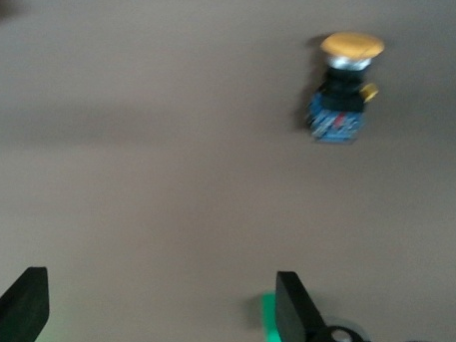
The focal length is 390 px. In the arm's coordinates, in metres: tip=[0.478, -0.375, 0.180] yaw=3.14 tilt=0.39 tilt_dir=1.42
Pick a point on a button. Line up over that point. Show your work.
Button: pixel (341, 92)
Where the gripper would land: (186, 120)
Offset right in the image ≈ 0.115 m
Offset up in the image ≈ 0.035 m
Image right, in the arm's axes = (cos(yaw), sin(yaw)) = (cos(3.14), sin(3.14)) = (-1.000, 0.002)
Image up, in the arm's axes = (-sin(yaw), cos(yaw)) = (-0.002, -1.000)
Move = offset right × image right + offset up × image up = 0.115 × (-1.000, 0.002) + 0.035 × (-0.002, -1.000) = (-0.115, -0.035) m
Goal = tip + move = (0.478, -0.375) + (-0.115, -0.035) = (0.363, -0.410) m
Distance to move = √((-0.115)² + (-0.035)²) = 0.120 m
Lined up before the move (within 0.02 m)? 0.120 ≥ 0.02, so no
